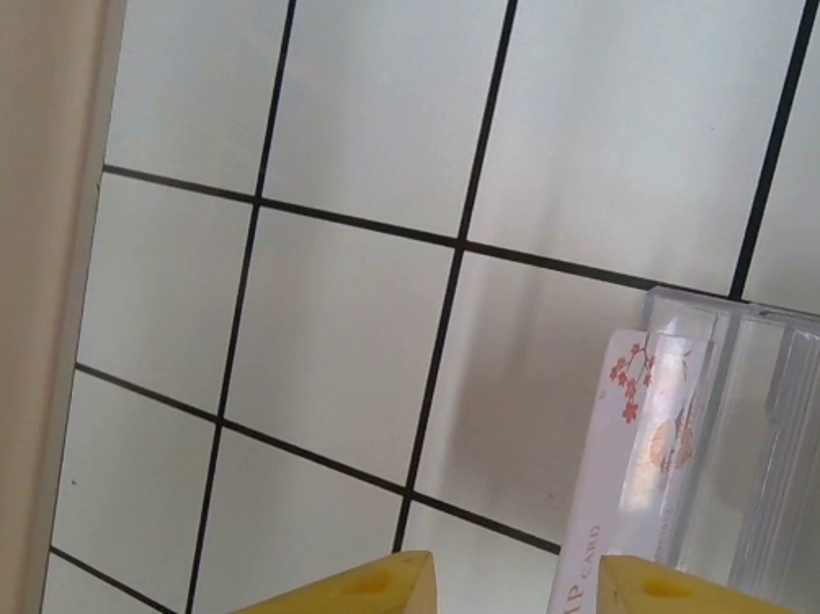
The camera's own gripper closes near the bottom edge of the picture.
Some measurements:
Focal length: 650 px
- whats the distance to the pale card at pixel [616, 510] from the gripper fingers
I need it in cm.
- 7.8 cm
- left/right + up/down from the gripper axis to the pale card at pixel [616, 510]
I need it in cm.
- right 2.7 cm, down 3.9 cm
